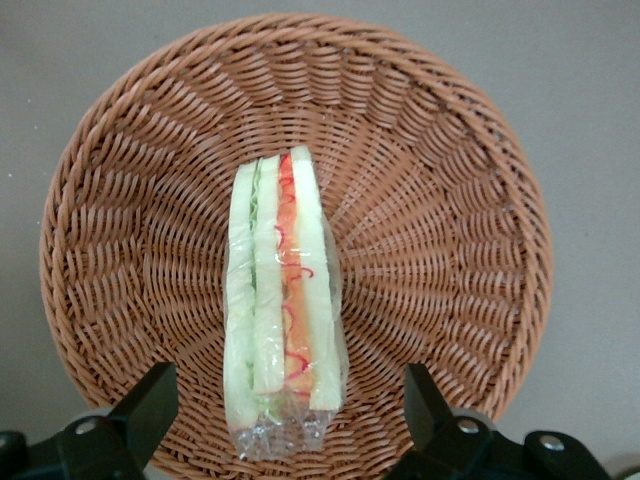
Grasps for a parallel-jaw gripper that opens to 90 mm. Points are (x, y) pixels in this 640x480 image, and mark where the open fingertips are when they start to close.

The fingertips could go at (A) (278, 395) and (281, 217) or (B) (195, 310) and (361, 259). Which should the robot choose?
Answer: B

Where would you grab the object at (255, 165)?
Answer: [[188, 314], [372, 304]]

